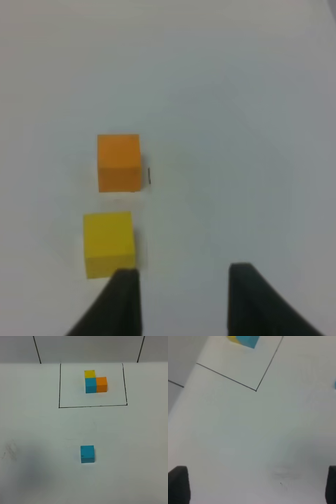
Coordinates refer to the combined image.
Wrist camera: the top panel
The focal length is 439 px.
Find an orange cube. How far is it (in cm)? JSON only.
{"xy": [118, 163], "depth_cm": 39.4}
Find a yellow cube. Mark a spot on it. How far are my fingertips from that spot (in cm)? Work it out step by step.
Where the fingertips would meet: at (179, 291), depth ≈ 12.0 cm
Yellow cube: at (109, 244), depth ≈ 34.7 cm
Forward = object depth − fingertip depth = 34.7 − 12.0 = 22.7 cm
Right of the fingertips ≈ -4.6 cm
Down from the fingertips ≈ 2.1 cm
Straight-line distance = √(forward² + right² + down²) = √(22.7² + (-4.6)² + 2.1²) = 23.3 cm
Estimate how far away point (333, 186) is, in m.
0.446
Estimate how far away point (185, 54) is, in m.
0.564
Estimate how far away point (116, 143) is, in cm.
40.7
